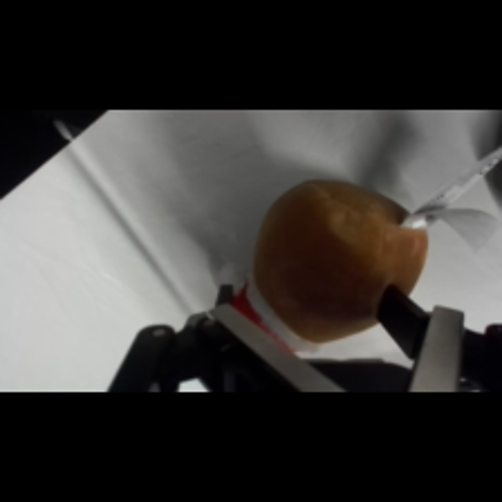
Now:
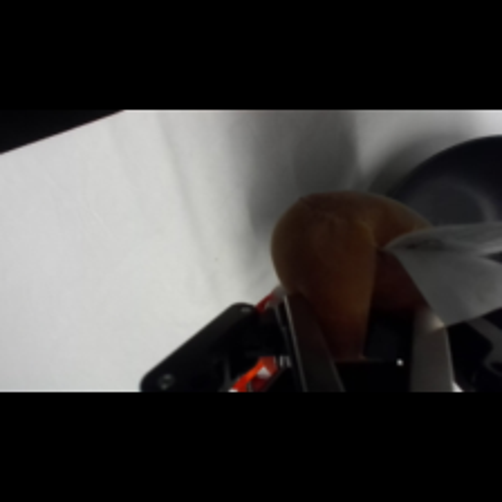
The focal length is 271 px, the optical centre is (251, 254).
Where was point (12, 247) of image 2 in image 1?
[9, 360]
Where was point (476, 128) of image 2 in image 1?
out of view
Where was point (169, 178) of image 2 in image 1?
[195, 189]
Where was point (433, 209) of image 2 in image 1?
out of view
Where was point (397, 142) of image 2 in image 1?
out of view
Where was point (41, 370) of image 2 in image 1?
out of view
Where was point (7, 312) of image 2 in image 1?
out of view
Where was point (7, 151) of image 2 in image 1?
out of view
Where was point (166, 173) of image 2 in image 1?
[190, 183]
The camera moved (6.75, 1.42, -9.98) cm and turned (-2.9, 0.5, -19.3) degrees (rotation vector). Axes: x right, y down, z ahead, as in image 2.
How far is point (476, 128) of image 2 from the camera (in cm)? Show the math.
Same point in image 1: out of view, so can't triangulate
Depth by eye ≈ 25.4 cm
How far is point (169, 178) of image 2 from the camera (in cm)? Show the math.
Same point in image 1: (195, 189)
Lens distortion: small
Without the rotation = (195, 189) rotated by (2.9, -0.5, 19.3) degrees = (219, 159)
Parallax in x = 219 - 169 = 50 px
Pixels from centre = 219 - 251 = -32 px
Depth = (focal length * move right - pixels from centre * move ahead) / parallax = (271 * 6.75 - (-32) * (-9.98)) / 50 = (1829.25 - 319.36) / 50 = 1509.89 / 50 = 30.2 cm
